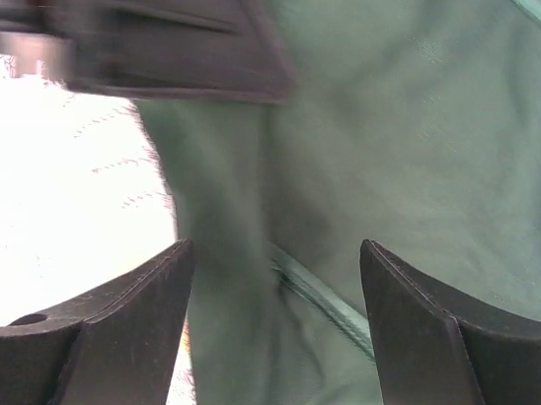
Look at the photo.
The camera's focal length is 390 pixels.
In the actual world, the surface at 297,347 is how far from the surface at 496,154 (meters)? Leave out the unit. 0.133
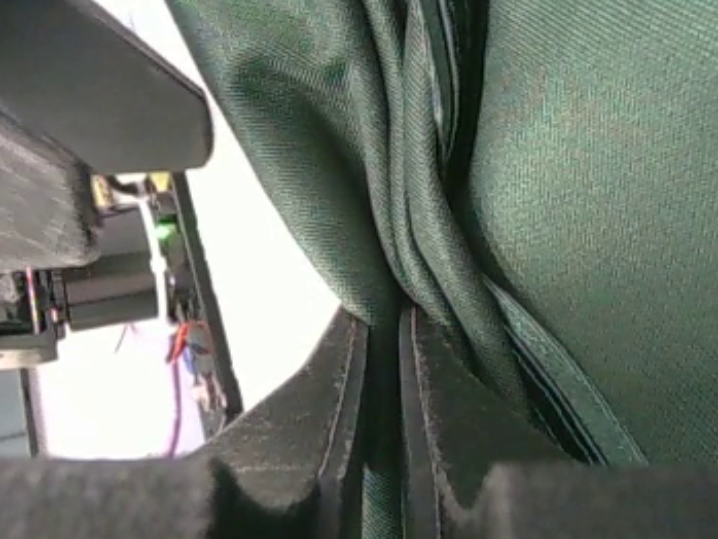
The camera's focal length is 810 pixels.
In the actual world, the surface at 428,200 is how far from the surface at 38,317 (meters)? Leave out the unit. 0.308
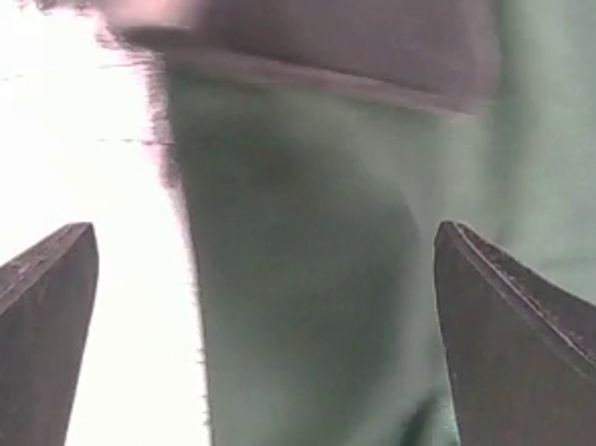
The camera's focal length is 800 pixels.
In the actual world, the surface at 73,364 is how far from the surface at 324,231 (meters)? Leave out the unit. 0.075
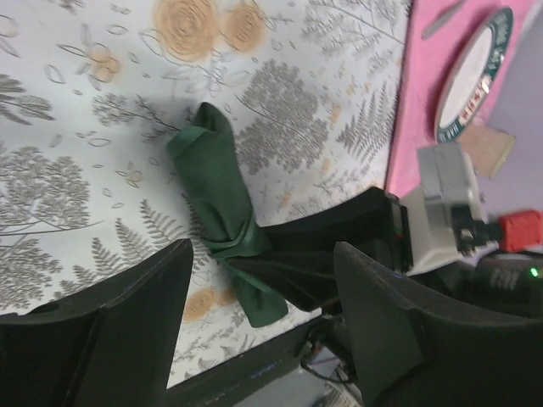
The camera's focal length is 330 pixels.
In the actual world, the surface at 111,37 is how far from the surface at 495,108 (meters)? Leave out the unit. 0.815
